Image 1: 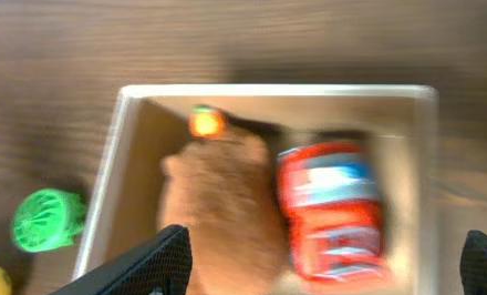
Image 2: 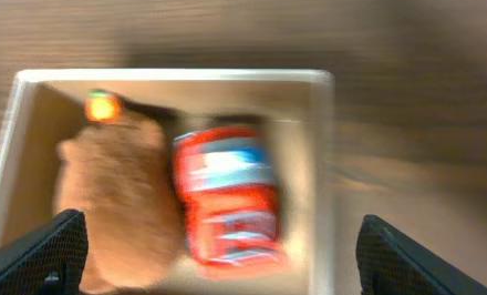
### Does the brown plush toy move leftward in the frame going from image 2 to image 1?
No

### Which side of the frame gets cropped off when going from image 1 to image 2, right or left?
Left

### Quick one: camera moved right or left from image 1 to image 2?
Right

